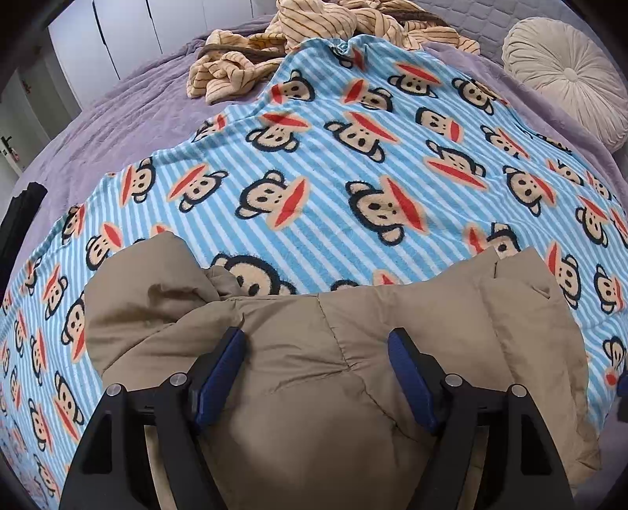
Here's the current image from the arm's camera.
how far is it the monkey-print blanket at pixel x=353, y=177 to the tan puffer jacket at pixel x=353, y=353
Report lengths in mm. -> I'd say 189 mm.
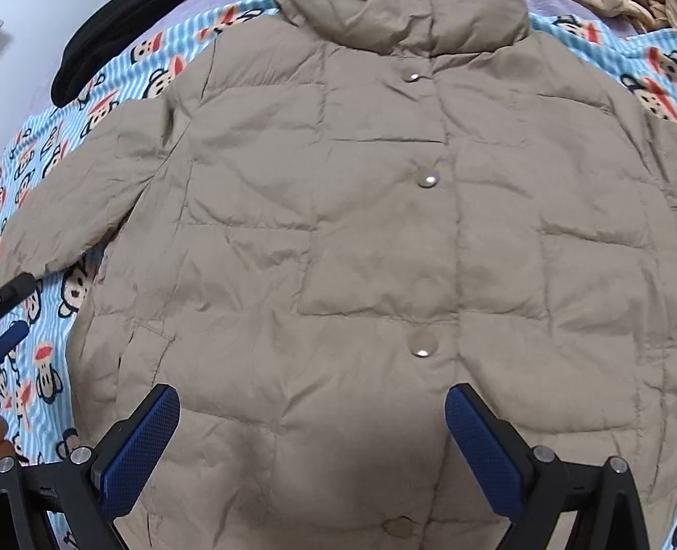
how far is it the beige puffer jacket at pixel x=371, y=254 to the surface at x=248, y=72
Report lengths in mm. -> I'd say 194 mm.
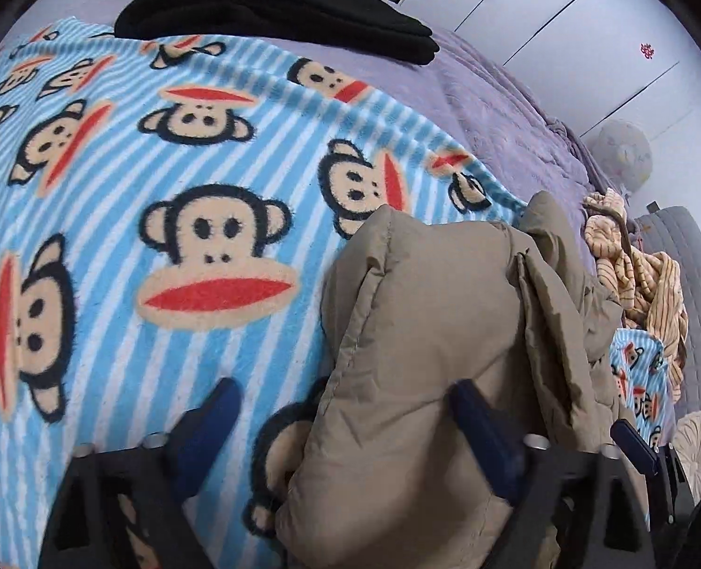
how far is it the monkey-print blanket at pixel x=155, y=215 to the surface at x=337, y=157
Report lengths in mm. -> I'd say 127 mm.
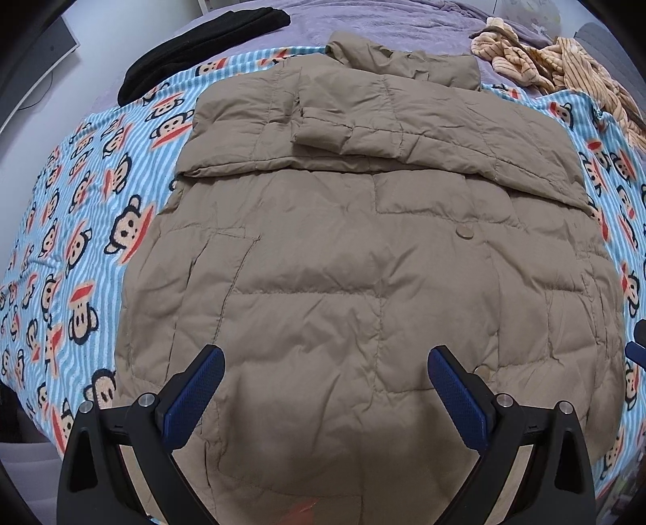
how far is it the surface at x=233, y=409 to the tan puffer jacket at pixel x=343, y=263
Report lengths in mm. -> I'd say 114 mm.
